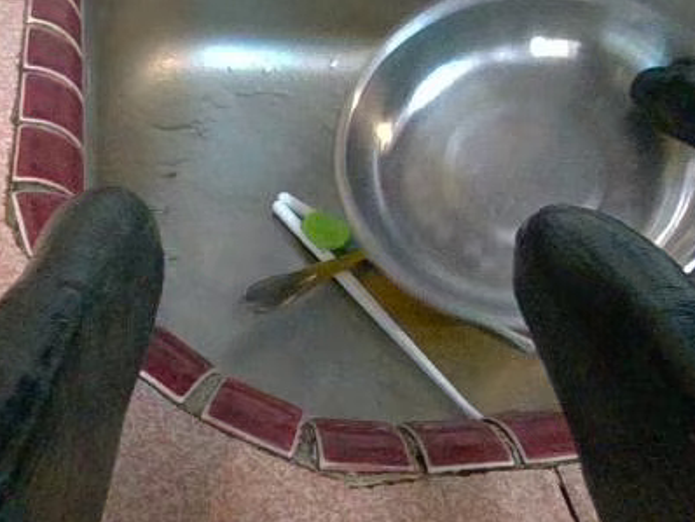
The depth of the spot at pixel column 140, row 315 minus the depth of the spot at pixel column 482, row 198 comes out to -225 millimetres.
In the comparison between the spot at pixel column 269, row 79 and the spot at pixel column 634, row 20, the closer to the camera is the spot at pixel column 634, row 20.
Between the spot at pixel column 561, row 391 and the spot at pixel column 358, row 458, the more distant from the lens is the spot at pixel column 358, row 458.
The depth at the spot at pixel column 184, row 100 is 397 millimetres.
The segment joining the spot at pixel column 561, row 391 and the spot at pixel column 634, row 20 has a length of 253 millimetres.
